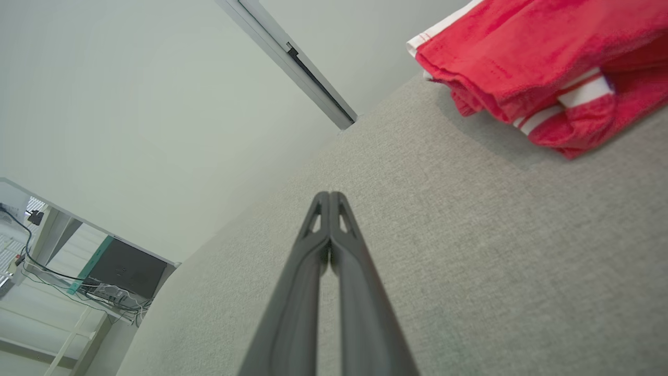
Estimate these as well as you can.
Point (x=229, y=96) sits 66.6 cm from the camera.
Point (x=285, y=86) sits 65.1 cm from the camera.
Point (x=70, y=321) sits 223.5 cm from the camera.
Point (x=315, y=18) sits 55.8 cm from the camera.
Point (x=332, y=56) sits 60.8 cm from the camera.
